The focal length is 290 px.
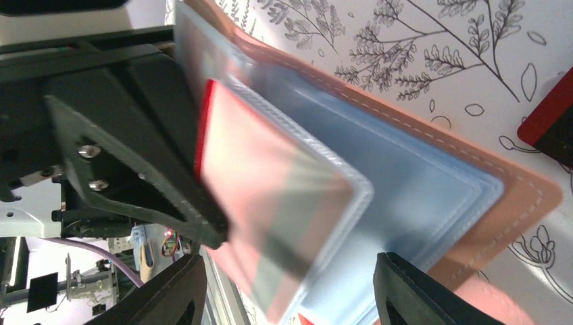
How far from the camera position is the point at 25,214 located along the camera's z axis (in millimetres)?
305

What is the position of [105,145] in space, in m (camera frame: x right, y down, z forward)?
(-0.066, -0.007, 0.104)

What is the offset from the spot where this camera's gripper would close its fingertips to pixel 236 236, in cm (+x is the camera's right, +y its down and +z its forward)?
(-2.0, -0.8, 1.0)

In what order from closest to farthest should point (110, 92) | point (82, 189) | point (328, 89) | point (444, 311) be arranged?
point (444, 311)
point (328, 89)
point (110, 92)
point (82, 189)

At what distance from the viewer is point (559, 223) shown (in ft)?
0.285

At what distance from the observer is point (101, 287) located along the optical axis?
103.31 inches

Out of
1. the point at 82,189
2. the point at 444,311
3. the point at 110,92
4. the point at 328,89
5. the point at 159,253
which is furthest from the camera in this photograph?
the point at 159,253

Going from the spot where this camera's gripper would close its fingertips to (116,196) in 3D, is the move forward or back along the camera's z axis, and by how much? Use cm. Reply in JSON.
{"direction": "forward", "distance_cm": 3.5}

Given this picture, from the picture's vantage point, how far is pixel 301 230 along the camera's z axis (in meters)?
0.079

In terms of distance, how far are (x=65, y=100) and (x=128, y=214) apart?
0.189 feet

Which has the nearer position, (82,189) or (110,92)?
(110,92)

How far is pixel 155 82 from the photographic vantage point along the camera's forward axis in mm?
115

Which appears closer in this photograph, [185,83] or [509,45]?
[509,45]

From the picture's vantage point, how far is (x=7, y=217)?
29.8 centimetres

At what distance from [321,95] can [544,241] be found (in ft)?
0.274

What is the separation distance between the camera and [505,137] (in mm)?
97

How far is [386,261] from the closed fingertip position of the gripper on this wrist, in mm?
29

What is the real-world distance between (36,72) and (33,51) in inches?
0.58

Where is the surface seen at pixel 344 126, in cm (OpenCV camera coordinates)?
(1.6, -1.1, 8.1)

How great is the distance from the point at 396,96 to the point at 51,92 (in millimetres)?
133

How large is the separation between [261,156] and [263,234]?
0.028 metres

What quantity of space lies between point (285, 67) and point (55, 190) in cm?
36.6

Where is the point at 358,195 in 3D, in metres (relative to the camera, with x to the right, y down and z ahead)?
(0.015, 0.006, 0.062)

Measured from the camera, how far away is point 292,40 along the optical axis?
19.4 centimetres

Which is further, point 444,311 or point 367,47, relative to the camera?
point 367,47

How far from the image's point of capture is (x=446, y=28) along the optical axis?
0.364 ft

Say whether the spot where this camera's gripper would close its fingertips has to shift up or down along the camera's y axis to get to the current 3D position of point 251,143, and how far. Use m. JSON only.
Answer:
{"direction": "up", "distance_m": 0.040}
